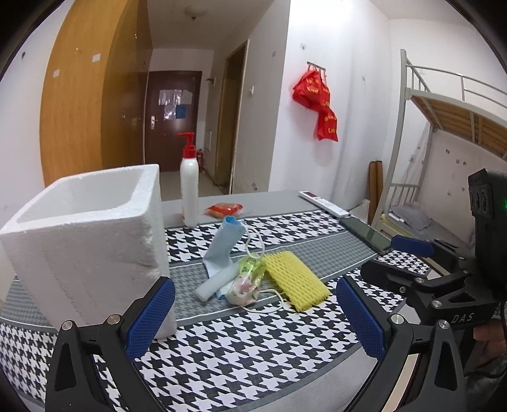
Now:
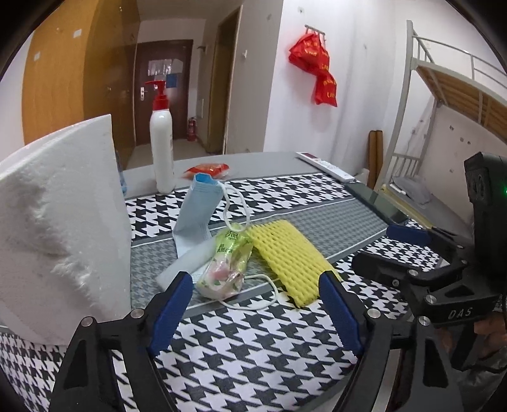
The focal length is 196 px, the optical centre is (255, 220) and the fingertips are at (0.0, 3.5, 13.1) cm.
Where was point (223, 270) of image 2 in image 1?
[246, 284]
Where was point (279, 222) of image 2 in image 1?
[284, 252]
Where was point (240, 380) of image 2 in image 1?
[257, 359]
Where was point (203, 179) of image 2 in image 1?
[230, 220]
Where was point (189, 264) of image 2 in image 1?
[219, 281]
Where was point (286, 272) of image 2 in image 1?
[290, 287]
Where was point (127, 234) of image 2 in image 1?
[166, 258]
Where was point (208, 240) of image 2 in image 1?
[232, 264]
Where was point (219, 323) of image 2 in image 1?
[242, 321]
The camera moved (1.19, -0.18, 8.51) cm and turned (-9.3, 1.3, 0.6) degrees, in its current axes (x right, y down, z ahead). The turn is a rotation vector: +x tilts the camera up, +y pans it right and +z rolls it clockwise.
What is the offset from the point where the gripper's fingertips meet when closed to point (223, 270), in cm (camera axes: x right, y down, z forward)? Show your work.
In image 1: (246, 284)
Lens distortion: too large to triangulate
Estimated depth: about 16.3 cm
Right of the camera = (x - centre x) * depth / focal length = (223 - 255) * 16.3 / 196 = -2.7 cm
Down from the camera = (y - centre y) * depth / focal length = (270 - 220) * 16.3 / 196 = 4.2 cm
From the fingertips = (right, down, depth) - fingertips = (-2.7, 4.2, 16.3) - (0.0, 3.5, 13.1) = (-2.7, 0.7, 3.2) cm
Between the fingers? no
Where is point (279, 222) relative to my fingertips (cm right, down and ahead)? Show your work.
In image 1: (284, 252)
Lens distortion: small
Without the rotation = (284, 252) rotated by (9.3, -1.3, -0.6) degrees = (279, 220)
Shift in y = 220 - 222 = -2 px, too small to triangulate
Estimated depth: about 25.9 cm
Right of the camera = (x - centre x) * depth / focal length = (279 - 255) * 25.9 / 196 = 3.2 cm
Down from the camera = (y - centre y) * depth / focal length = (222 - 220) * 25.9 / 196 = 0.3 cm
From the fingertips = (right, down, depth) - fingertips = (3.2, 0.3, 25.9) - (0.0, 3.5, 13.1) = (3.2, -3.2, 12.8) cm
Between the fingers? no
